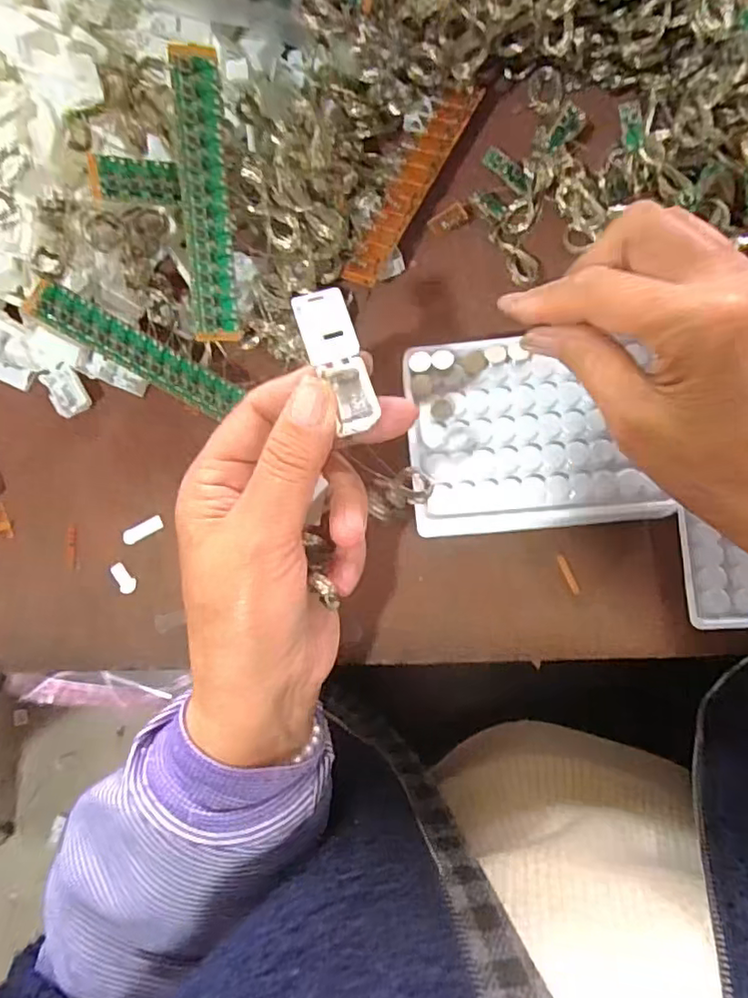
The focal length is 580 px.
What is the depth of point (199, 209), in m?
0.278
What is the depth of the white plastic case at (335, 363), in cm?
22.4
